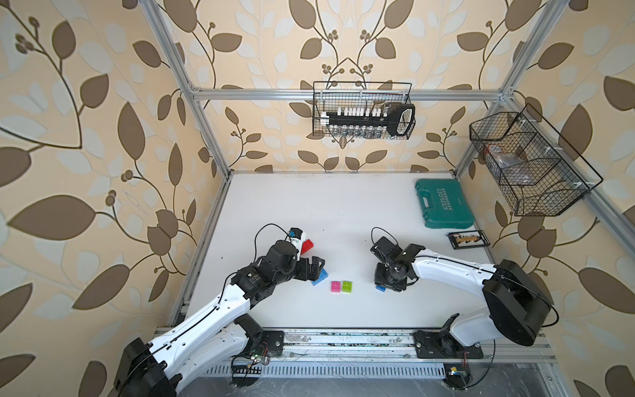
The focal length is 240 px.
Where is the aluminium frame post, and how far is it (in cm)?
(551, 14), 72.3 cm
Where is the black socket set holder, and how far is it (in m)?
(396, 119), 0.848 m
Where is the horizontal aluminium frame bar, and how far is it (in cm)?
(192, 95), 93.4 cm
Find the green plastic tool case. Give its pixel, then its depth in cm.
(444, 202), 104.4 cm
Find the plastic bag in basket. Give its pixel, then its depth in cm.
(515, 169), 71.3 cm
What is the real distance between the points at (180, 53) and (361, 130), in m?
0.686
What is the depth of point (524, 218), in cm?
86.9
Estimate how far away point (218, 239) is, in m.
1.018
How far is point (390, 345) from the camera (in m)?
0.763
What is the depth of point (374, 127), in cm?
86.9
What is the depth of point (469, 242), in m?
0.959
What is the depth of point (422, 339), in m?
0.755
